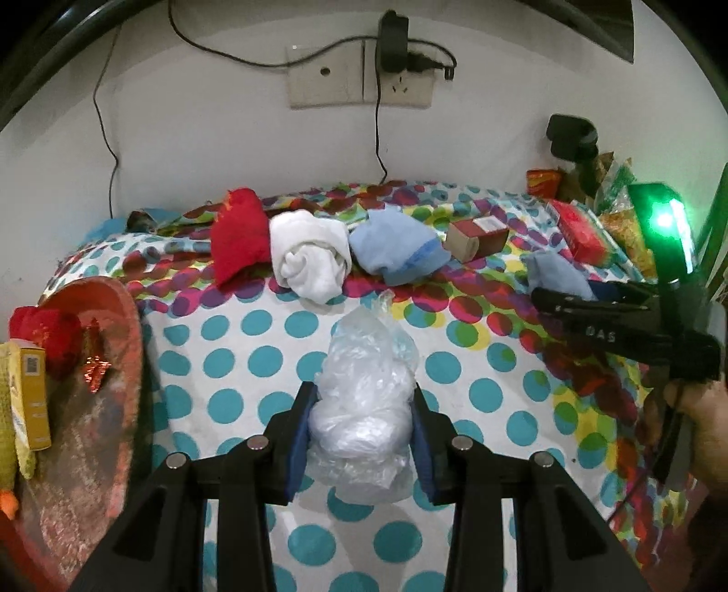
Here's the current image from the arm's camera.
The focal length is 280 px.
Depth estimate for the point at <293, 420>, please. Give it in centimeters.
9.1 centimeters
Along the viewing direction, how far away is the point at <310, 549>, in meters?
0.101 meters
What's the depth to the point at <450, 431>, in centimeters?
8.3 centimeters
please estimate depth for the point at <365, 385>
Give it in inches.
4.0 inches
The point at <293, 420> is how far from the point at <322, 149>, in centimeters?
31.9 centimeters
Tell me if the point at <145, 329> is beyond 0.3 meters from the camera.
no
